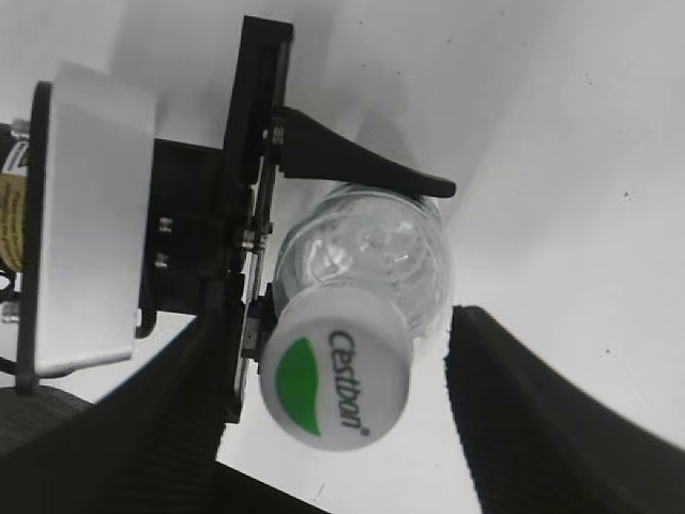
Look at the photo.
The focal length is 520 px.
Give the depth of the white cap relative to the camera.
4.0 inches
